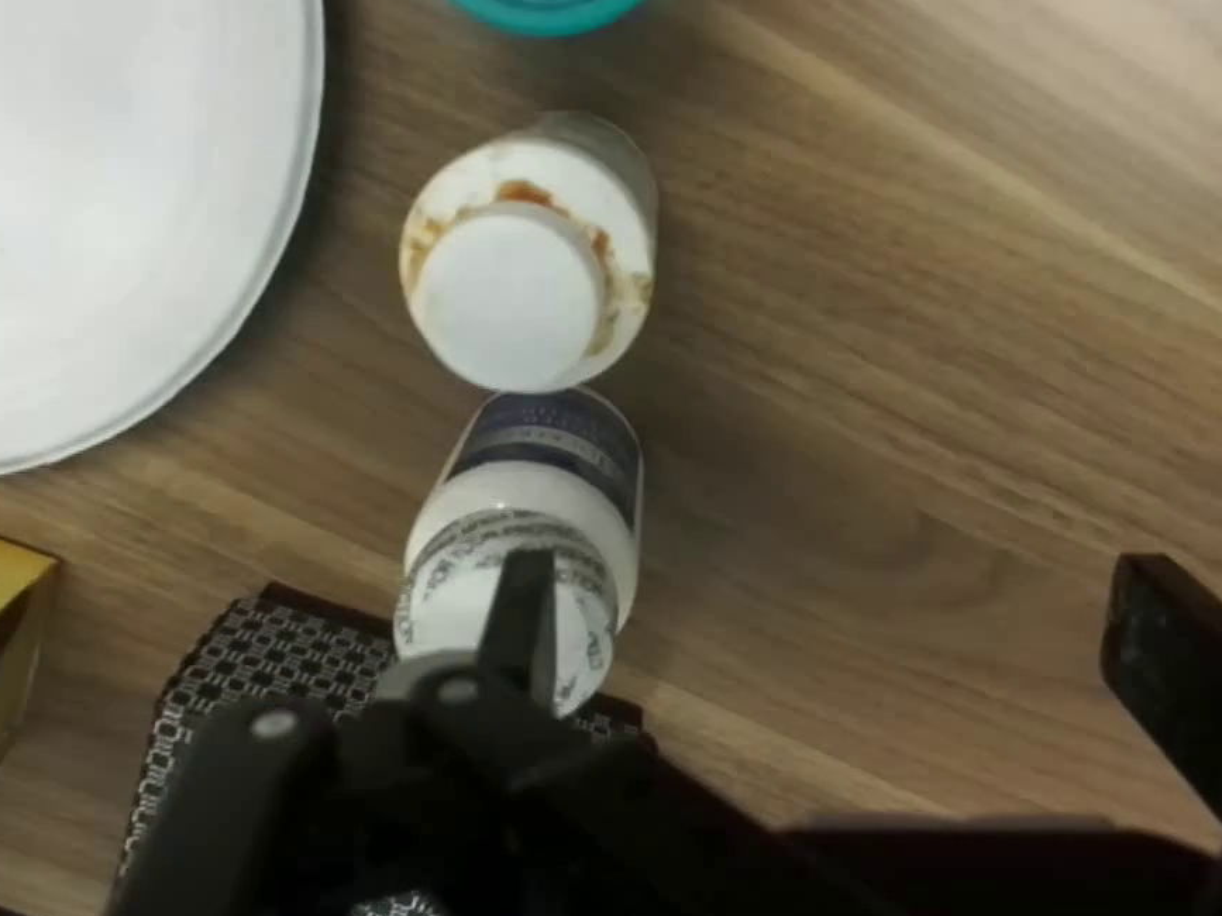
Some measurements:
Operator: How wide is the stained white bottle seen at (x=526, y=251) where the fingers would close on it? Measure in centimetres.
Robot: 4.1
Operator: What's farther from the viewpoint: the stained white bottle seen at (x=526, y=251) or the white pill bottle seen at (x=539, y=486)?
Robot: white pill bottle
